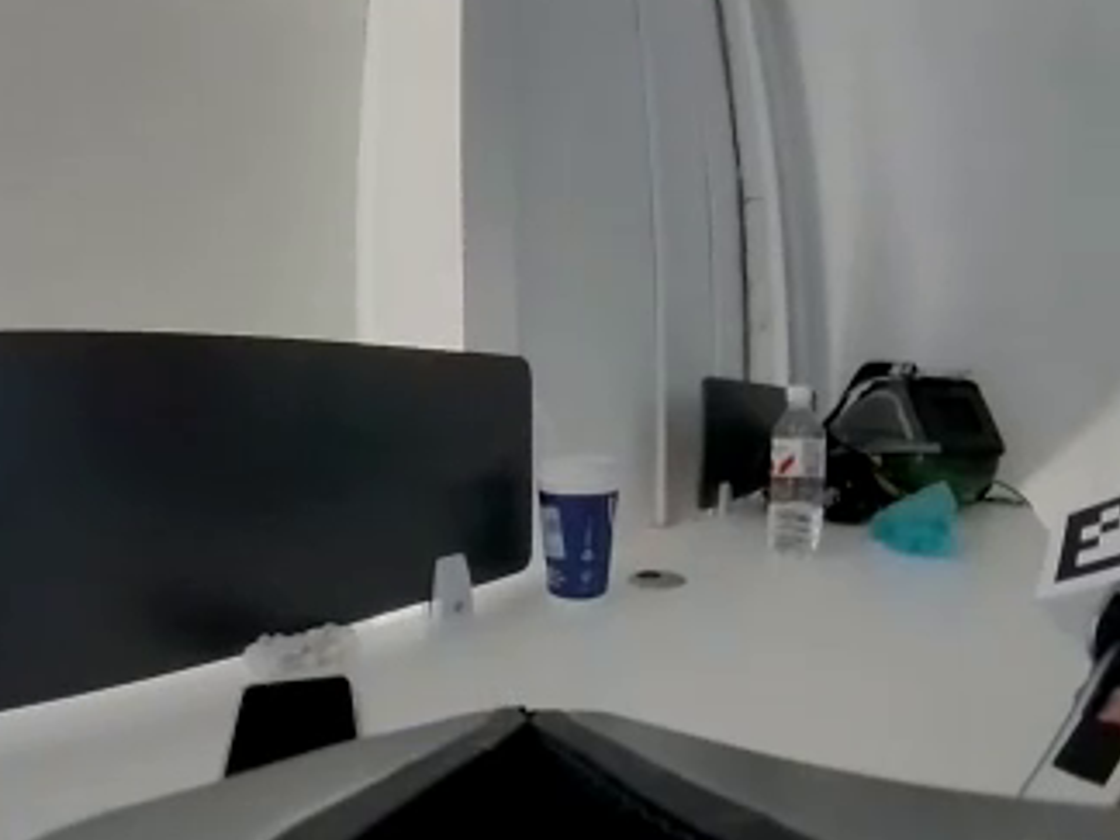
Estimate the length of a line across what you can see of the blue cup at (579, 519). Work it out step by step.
Real span ≈ 13.8 cm
Opposite edges: (579, 458), (579, 599)
Apparent span = 599 - 458 = 141 px
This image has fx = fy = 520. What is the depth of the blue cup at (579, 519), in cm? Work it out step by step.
Distance from the camera = focal length × real span / apparent span = 520 × 13.8 / 141 = 50.9 cm
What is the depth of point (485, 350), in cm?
60.3
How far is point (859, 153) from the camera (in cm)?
146.5
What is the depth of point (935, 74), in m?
1.233
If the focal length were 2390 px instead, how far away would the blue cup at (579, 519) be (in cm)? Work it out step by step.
Distance from the camera = focal length × real span / apparent span = 2390 × 13.8 / 141 = 233.9 cm
